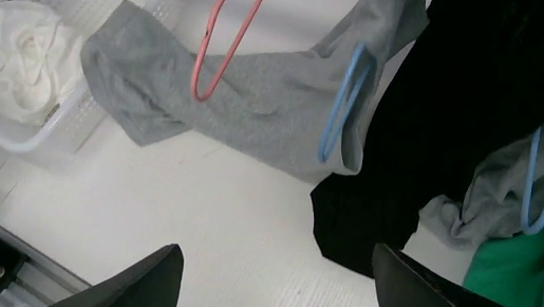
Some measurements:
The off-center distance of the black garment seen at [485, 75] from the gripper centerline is 16 centimetres to the right.
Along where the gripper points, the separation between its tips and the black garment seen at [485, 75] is 20 centimetres.
